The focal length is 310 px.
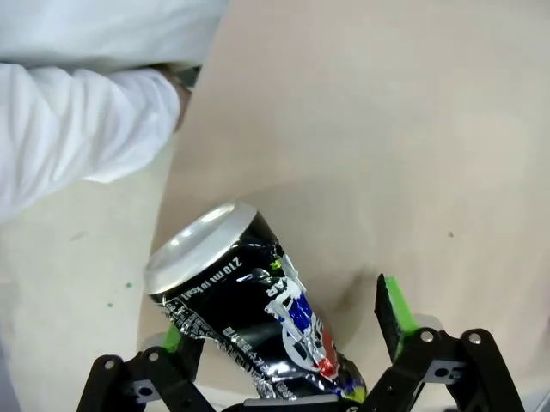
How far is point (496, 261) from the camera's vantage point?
0.160 metres

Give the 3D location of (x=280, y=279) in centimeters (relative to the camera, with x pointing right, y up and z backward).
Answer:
(0.2, -2.4, -10.6)

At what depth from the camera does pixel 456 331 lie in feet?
0.557

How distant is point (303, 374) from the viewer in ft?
0.366

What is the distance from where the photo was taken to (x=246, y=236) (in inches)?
3.90

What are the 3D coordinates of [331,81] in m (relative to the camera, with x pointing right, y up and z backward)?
(0.025, 0.057, -0.129)

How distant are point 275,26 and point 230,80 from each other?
32 millimetres

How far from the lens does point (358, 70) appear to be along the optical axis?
0.128 metres

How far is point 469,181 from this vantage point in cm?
14.5

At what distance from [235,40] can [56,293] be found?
1425 millimetres

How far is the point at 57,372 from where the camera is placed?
3.974ft

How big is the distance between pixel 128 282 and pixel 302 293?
3.848 feet

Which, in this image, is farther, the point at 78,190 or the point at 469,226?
the point at 78,190

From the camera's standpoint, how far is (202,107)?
0.128 metres

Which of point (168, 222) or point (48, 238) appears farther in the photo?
point (48, 238)

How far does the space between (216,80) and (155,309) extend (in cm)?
11.6

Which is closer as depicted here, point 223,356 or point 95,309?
point 223,356
